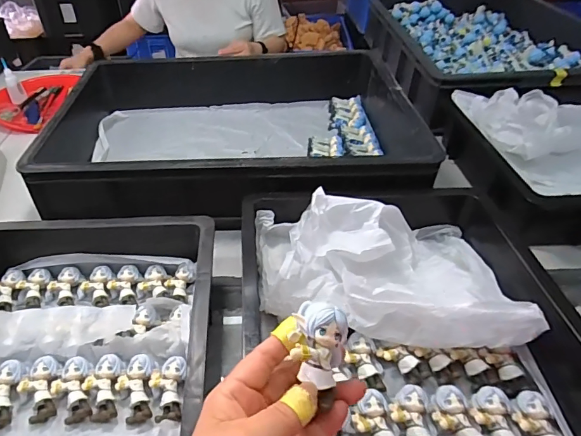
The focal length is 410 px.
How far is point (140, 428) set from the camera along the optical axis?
1.247ft

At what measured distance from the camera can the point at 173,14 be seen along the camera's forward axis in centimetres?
115.6

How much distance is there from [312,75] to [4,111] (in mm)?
675

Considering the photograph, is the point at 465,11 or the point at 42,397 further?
the point at 465,11

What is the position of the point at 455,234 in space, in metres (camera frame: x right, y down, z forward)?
(0.212, 0.021, 0.580)

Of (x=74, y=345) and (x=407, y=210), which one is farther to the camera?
(x=407, y=210)

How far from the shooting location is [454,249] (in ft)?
1.82

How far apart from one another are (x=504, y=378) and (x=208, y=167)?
397 millimetres

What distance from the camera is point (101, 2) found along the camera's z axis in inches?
80.96

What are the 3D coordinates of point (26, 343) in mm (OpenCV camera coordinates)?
(-286, 136, 407)

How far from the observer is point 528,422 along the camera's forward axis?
1.322 feet

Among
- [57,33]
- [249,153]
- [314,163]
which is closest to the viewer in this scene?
[314,163]

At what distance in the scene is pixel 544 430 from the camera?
39.9 cm

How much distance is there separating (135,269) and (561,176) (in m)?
0.65

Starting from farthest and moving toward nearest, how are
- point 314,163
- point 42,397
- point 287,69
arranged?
1. point 287,69
2. point 314,163
3. point 42,397

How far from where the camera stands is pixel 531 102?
2.395 feet

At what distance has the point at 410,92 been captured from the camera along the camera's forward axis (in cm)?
87.3

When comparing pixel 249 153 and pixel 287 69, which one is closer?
pixel 249 153

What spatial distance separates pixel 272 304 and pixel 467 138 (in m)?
0.45

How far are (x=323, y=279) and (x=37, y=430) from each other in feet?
1.08

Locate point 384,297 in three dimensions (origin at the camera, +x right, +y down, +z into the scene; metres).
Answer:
(0.092, 0.080, 0.434)

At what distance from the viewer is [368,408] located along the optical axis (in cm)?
40.0

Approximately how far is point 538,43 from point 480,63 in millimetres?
150
